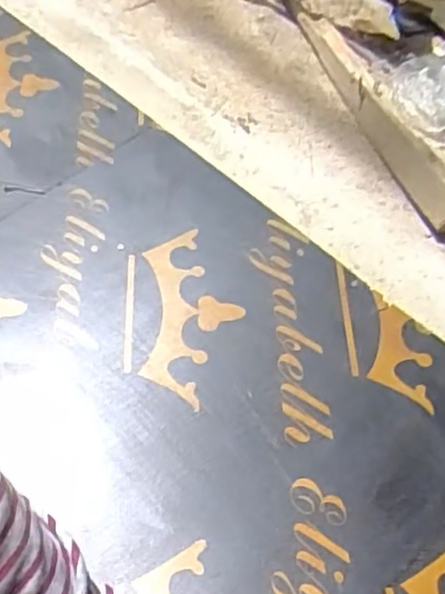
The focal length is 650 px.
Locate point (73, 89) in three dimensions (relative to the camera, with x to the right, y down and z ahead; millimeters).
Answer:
(-153, -207, 681)

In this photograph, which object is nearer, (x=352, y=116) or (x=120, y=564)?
(x=120, y=564)

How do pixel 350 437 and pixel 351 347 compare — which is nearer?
pixel 350 437

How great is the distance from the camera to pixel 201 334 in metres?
0.524

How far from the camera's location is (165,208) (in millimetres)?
601

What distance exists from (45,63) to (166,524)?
500mm

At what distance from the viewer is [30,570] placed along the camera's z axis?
271 mm

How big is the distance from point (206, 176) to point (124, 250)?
4.75 inches

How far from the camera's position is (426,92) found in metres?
0.820

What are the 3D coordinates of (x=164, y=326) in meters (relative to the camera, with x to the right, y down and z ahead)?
(-0.047, 0.025, 0.521)

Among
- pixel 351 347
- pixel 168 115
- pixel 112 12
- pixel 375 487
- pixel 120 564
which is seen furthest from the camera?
pixel 112 12

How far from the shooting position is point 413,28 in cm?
91.5

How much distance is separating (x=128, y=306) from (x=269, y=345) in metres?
0.120

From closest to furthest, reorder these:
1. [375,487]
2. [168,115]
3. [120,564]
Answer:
[120,564], [375,487], [168,115]

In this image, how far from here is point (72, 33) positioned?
83.8 centimetres

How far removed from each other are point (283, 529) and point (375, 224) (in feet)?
1.235

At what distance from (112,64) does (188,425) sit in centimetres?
51.4

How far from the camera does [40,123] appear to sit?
0.648 m

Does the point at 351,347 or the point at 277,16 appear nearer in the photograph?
the point at 351,347

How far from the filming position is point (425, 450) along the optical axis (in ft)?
1.590

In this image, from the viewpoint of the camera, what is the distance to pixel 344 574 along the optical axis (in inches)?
16.58

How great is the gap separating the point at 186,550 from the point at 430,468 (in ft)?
0.621

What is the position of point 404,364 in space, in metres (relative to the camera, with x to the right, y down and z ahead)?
(0.143, 0.055, 0.526)
